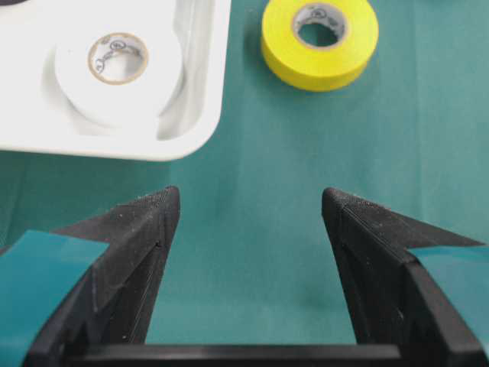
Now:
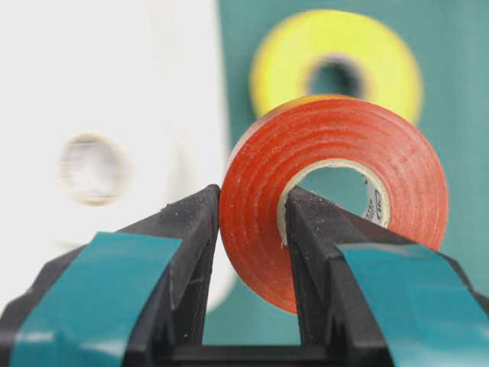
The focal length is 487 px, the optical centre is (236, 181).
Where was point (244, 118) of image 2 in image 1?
[237, 39]
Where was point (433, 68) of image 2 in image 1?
[384, 20]
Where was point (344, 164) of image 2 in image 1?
out of view
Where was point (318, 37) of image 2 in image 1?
out of view
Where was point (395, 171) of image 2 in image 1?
out of view
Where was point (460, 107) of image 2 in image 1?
[406, 47]
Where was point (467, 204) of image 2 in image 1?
[418, 116]
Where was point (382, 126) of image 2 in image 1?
out of view
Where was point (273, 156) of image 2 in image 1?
out of view
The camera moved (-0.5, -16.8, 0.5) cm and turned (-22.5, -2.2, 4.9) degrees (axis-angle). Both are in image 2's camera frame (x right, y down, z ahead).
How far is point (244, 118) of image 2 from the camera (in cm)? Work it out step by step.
In image 1: (237, 39)
Lens distortion: small
Without the rotation = (237, 39) rotated by (22.5, 2.2, -4.9) degrees = (234, -210)
Shift in y = -210 - 118 = -328 px
Pixels from centre = -210 - 181 = -391 px
Depth = (focal length * move down - pixels from centre * move ahead) / shift = (487 * (-16.8) - (-391) * 0.5) / (-328) = (-8181.6 - (-195.5)) / (-328) = -7986.1 / (-328) = 24.3 cm
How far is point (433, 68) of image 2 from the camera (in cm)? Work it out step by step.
In image 1: (384, 20)
Lens distortion: small
Without the rotation = (384, 20) rotated by (22.5, 2.2, -4.9) degrees = (419, -262)
Shift in y = -262 - 68 = -330 px
Pixels from centre = -262 - 181 = -443 px
Depth = (focal length * move down - pixels from centre * move ahead) / shift = (487 * (-16.8) - (-443) * 0.5) / (-330) = (-8181.6 - (-221.5)) / (-330) = -7960.1 / (-330) = 24.1 cm
